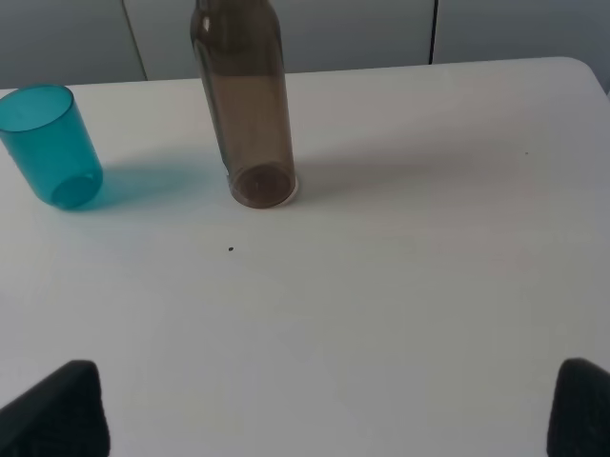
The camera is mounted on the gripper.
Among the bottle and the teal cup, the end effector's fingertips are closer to the bottle.
